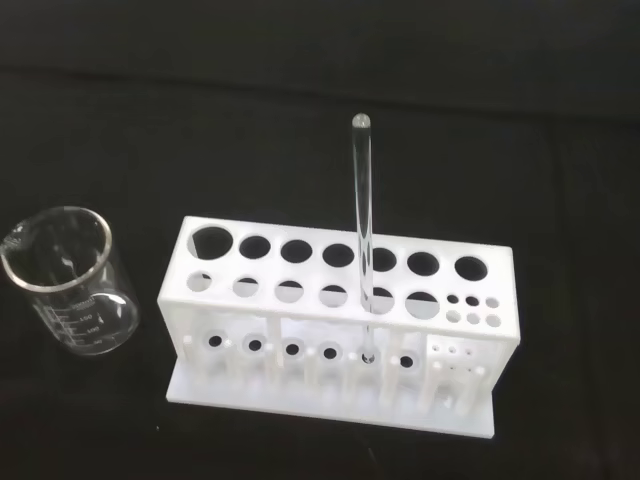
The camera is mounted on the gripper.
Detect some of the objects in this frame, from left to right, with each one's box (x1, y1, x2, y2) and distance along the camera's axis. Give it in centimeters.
- glass beaker: [0, 206, 139, 355]; 43.8 cm
- white test tube rack: [158, 217, 520, 437]; 47.1 cm
- glass stirring rod: [352, 113, 375, 363]; 25.4 cm

